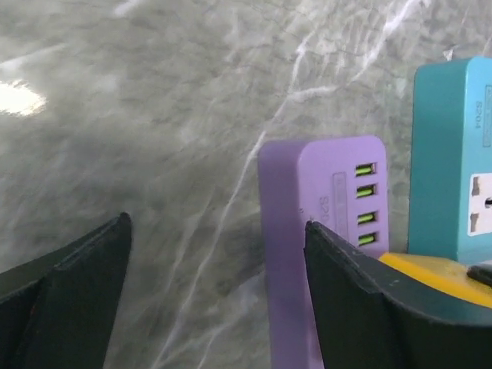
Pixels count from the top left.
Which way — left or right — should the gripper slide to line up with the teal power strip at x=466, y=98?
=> right
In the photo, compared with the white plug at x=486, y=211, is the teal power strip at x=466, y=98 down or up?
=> up
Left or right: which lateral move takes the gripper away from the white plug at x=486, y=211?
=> left
